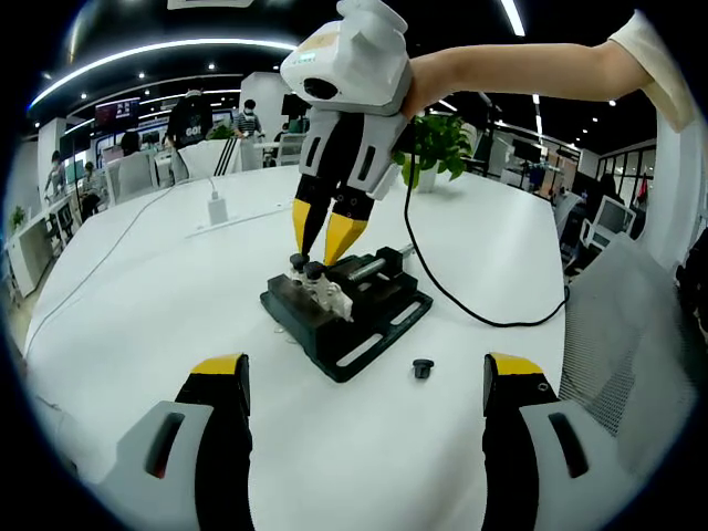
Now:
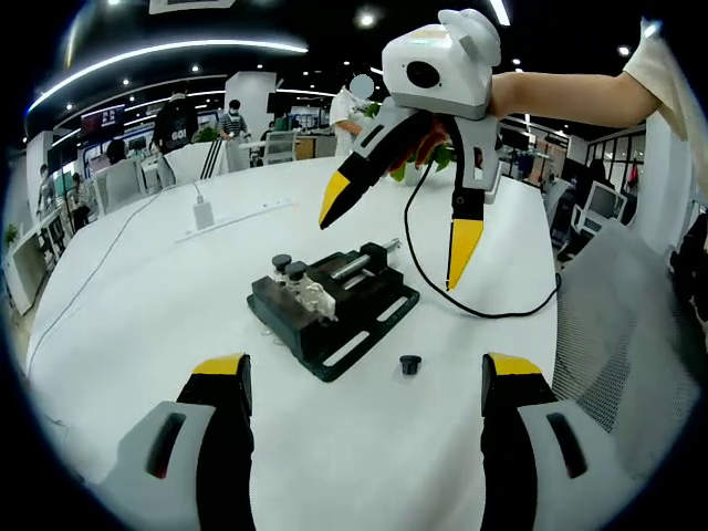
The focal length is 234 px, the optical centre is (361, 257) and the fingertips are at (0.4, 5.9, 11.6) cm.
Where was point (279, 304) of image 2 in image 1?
[294, 302]
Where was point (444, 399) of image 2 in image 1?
[454, 404]
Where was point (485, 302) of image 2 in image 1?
[494, 311]
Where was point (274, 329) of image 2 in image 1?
[288, 327]
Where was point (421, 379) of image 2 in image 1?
[432, 383]
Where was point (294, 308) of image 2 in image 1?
[310, 307]
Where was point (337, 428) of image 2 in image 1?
[348, 429]
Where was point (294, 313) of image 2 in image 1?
[310, 312]
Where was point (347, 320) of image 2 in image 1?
[361, 322]
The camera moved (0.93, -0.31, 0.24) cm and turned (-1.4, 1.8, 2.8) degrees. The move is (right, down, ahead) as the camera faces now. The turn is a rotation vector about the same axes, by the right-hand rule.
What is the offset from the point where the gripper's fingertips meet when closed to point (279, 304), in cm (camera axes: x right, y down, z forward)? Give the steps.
Match in image 1: (294, 302)
Lens distortion: too large to triangulate
Depth by eye ≈ 18.7 cm
Right of the camera ≈ -7.0 cm
Down from the camera ≈ 4.0 cm
Offset = (right, down, depth) - fingertips = (-7.0, 4.0, 18.7) - (0.4, 5.9, 11.6) = (-7.4, -1.9, 7.1) cm
Between the fingers? no
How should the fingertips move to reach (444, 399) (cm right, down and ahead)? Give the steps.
Match in image 1: (454, 404)
Lens distortion: too large to triangulate
Depth by eye ≈ 15.8 cm
Right of the camera ≈ 6.8 cm
Down from the camera ≈ 11.7 cm
Offset = (right, down, depth) - fingertips = (6.8, 11.7, 15.8) - (0.4, 5.9, 11.6) = (6.4, 5.8, 4.2) cm
Between the fingers? no
